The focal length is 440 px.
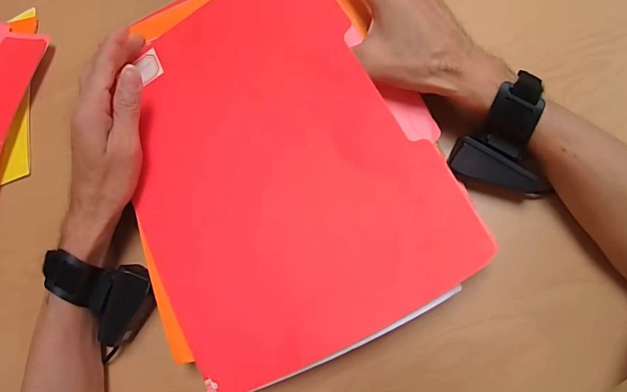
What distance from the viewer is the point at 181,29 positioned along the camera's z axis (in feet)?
1.16

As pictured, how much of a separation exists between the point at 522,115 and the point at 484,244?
92 mm

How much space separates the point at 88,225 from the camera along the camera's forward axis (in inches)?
12.09

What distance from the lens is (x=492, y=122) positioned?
0.971 ft

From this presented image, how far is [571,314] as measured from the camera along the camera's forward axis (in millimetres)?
299

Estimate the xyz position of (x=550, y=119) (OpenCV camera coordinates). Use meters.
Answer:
(0.164, -0.048, 0.271)

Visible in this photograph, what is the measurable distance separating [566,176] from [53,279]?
38.6cm

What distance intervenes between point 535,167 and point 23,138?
485mm

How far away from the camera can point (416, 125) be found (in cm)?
32.7

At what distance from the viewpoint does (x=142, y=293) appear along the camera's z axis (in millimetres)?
322

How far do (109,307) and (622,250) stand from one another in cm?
39.7

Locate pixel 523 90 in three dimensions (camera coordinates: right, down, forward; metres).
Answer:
(0.147, -0.069, 0.277)

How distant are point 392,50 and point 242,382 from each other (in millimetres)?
258

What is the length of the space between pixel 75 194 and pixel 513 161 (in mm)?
335

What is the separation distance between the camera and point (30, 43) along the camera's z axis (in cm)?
40.2

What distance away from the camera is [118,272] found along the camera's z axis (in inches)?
12.44

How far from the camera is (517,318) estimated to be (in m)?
0.30

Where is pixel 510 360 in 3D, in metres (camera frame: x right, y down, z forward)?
(0.147, 0.130, 0.297)
